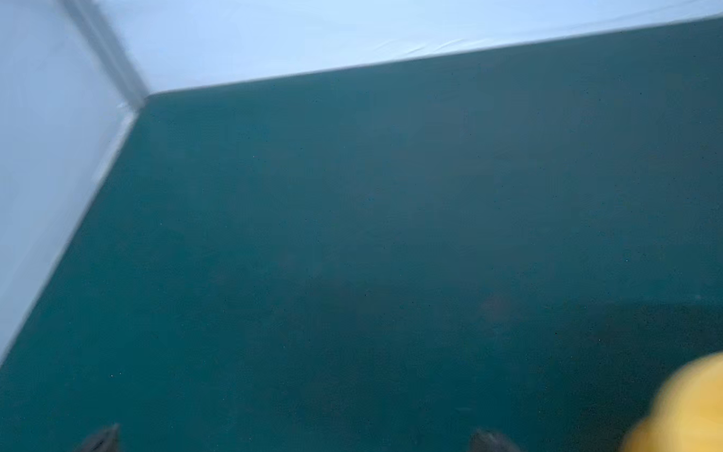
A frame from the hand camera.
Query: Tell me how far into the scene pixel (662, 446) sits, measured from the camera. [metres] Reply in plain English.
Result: The z-distance from the camera to pixel (662, 446) is 0.159 metres.
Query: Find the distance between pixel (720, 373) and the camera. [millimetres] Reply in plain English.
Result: The depth of pixel (720, 373) is 176 millimetres.
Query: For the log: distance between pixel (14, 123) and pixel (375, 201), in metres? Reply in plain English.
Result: The distance separating pixel (14, 123) and pixel (375, 201) is roughly 0.378 metres.
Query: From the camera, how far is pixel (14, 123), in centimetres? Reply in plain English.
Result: Pixel (14, 123) appears at a camera distance of 32.5 centimetres.
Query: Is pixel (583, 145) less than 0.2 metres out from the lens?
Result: no
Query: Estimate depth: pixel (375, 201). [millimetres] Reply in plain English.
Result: The camera is separated from pixel (375, 201) by 323 millimetres.
